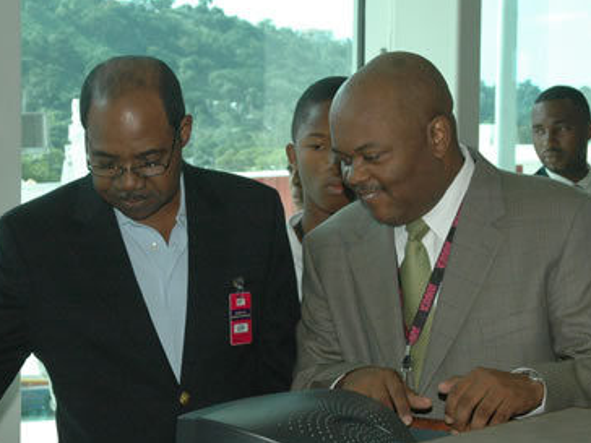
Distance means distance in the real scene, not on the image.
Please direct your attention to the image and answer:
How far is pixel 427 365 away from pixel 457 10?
3170mm

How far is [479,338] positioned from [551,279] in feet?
0.59

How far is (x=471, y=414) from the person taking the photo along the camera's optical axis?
76.1 inches

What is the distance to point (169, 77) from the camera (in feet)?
7.94

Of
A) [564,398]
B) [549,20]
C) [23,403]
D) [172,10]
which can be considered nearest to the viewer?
[564,398]

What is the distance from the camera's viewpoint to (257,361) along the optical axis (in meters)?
2.63

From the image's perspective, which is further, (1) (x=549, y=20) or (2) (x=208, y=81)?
(1) (x=549, y=20)

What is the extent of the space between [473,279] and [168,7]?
2.47m

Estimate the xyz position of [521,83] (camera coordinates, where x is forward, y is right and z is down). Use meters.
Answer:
(6.24, 1.19, -0.72)

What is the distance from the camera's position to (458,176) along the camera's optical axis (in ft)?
8.00

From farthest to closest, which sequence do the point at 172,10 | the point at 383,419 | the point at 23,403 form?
1. the point at 172,10
2. the point at 23,403
3. the point at 383,419

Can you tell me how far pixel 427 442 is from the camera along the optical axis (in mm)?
1546

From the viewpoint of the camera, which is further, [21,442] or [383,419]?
[21,442]

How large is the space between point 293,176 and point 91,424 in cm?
154

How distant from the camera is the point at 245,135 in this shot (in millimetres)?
4873

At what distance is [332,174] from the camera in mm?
3280

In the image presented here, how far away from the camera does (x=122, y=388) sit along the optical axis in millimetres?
2417

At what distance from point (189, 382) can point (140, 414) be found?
12 centimetres

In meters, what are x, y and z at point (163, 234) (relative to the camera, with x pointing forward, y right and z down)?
(2.58, -0.29, 0.03)

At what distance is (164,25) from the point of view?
4.46m

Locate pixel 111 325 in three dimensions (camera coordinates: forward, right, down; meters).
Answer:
(2.42, -0.39, 0.22)

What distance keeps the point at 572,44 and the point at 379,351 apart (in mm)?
4775

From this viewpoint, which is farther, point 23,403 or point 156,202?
point 23,403
